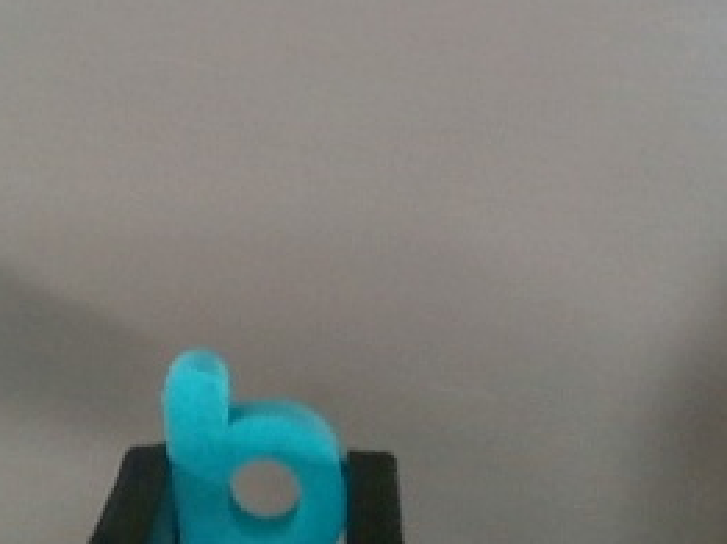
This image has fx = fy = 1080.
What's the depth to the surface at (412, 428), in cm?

Its depth is about 22.3 cm.

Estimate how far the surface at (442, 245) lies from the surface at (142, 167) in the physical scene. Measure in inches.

Somewhere around 2.4 in.

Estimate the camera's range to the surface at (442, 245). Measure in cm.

Depth: 21.4 cm.

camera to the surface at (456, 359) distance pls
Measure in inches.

Roughly 8.7 in.

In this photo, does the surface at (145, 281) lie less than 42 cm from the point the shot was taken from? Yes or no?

Yes.

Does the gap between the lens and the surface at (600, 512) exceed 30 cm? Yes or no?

No.

